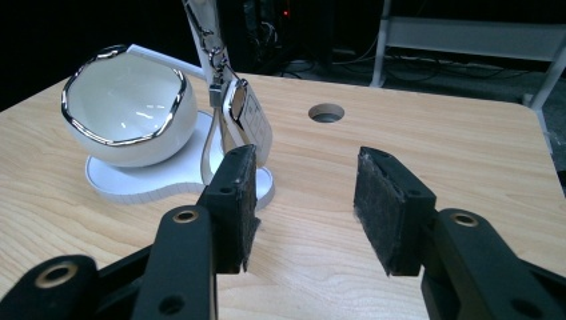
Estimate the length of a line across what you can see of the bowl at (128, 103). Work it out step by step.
Physical size: about 13.4 cm
Edge pixels: (67, 83), (188, 137)
Size in the image = sqrt((188 - 67)^2 + (137 - 83)^2) = 133 px
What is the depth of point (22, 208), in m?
0.33
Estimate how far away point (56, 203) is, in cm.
32.6
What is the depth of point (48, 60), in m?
1.05
